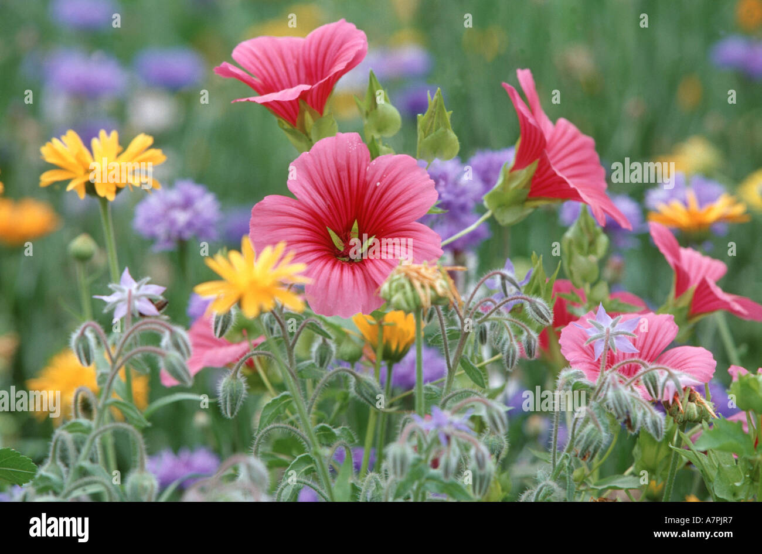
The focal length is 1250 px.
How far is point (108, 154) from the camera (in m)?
0.460
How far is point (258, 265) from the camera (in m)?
0.365
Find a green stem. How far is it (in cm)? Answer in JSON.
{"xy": [419, 365], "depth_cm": 39.2}
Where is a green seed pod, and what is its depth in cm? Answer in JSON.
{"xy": [231, 394], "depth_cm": 41.7}
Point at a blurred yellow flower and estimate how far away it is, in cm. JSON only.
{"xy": [101, 163], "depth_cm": 45.4}
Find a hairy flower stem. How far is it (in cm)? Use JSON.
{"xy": [301, 407], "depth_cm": 38.9}
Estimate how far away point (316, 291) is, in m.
0.408
